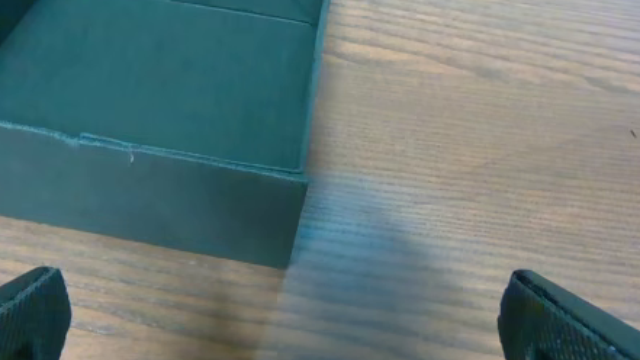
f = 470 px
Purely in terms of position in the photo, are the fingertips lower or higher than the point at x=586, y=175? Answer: Lower
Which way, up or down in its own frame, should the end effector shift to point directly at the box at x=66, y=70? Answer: Down
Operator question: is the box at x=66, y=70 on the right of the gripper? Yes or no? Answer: No
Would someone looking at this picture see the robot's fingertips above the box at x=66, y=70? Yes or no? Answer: No
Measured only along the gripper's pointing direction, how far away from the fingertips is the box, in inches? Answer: 7.7 inches
